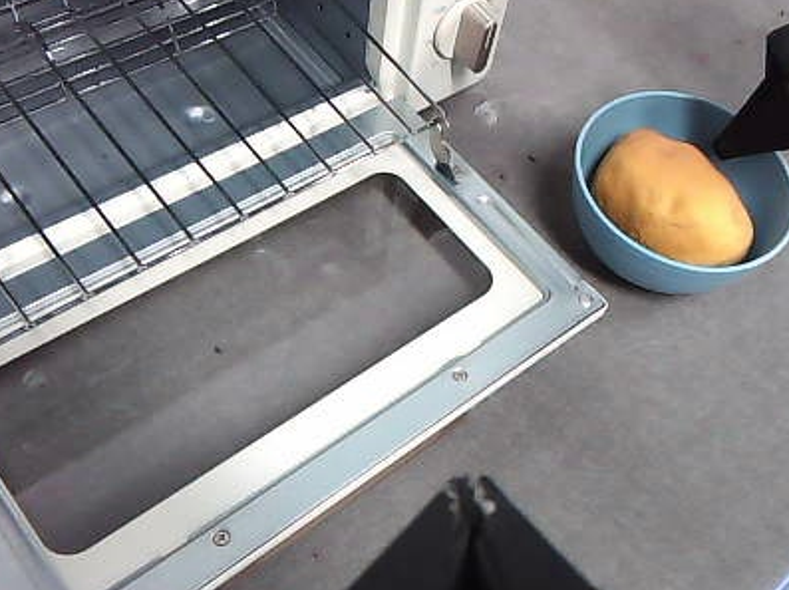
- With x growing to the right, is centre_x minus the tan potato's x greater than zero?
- No
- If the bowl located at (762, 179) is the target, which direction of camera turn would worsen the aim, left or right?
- Left
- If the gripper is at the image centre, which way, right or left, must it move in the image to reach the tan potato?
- Right
